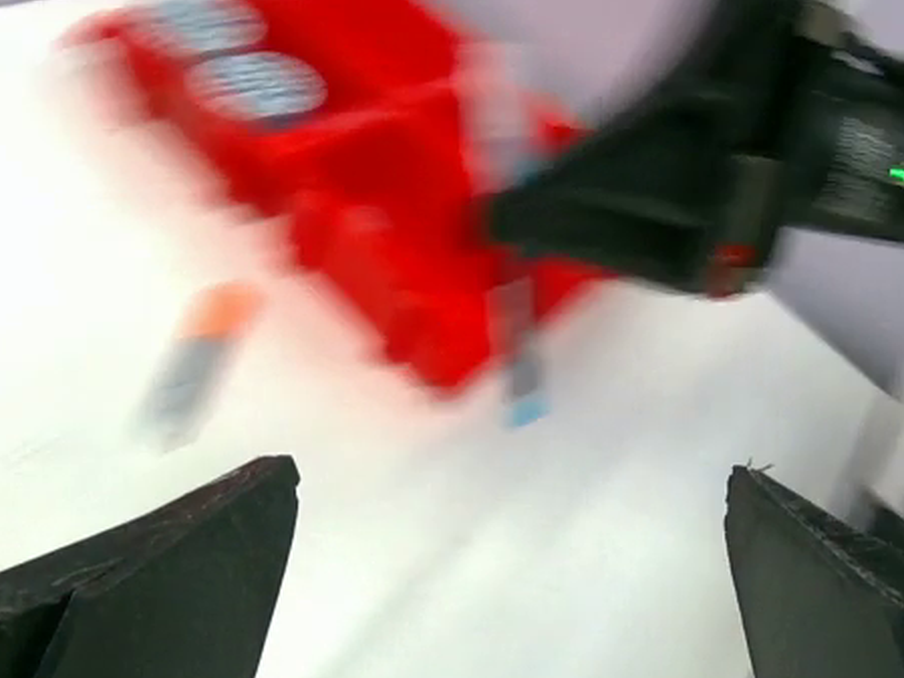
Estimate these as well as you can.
Prompt: Give your best guess for how wide the orange-capped stick @ (x=218, y=320) is. Measure in cm. Answer in a sentence.
Response: It's about 3.1 centimeters across.

Prompt: Compute the depth of the orange-capped stick @ (x=218, y=320) in camera coordinates. Measure in cm. Tell me briefly.
Response: Close to 48.4 centimeters.

